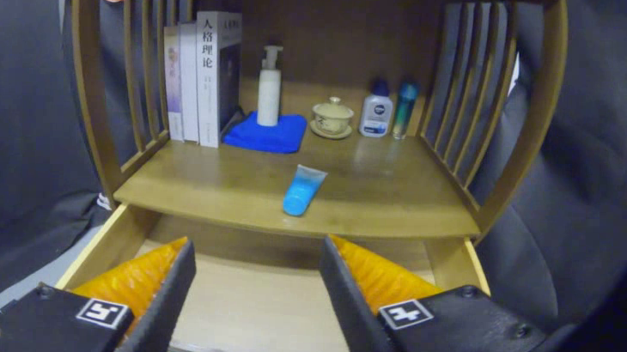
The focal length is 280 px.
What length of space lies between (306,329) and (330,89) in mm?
497

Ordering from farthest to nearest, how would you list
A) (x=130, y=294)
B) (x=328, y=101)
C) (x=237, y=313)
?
(x=328, y=101)
(x=237, y=313)
(x=130, y=294)

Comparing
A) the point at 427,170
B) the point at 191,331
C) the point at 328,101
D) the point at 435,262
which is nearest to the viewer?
the point at 191,331

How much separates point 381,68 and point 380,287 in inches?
20.53

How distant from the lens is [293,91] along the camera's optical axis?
0.549 m

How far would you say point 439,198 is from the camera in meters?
0.400

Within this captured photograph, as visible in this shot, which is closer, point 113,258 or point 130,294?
point 130,294

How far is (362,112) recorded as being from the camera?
22.40 inches

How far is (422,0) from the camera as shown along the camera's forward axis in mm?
421

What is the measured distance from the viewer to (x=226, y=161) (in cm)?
42.8

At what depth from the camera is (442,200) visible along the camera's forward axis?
396 mm

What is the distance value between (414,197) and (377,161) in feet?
0.375

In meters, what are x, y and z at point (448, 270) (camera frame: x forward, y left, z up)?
(0.362, -0.212, -0.171)

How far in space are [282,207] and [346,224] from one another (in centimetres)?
8.6

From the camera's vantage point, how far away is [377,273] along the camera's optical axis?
11.7 centimetres

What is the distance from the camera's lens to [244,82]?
1.764 feet

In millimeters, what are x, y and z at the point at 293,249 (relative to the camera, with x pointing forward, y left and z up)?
(432, 28, -137)

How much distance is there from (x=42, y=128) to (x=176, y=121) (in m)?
0.827

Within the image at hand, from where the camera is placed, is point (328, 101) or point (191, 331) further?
point (328, 101)

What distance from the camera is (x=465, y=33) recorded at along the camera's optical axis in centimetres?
36.4

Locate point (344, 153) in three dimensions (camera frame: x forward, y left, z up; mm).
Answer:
(502, -58, 46)

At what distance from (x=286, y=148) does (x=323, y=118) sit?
0.105m

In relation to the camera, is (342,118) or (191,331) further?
(342,118)
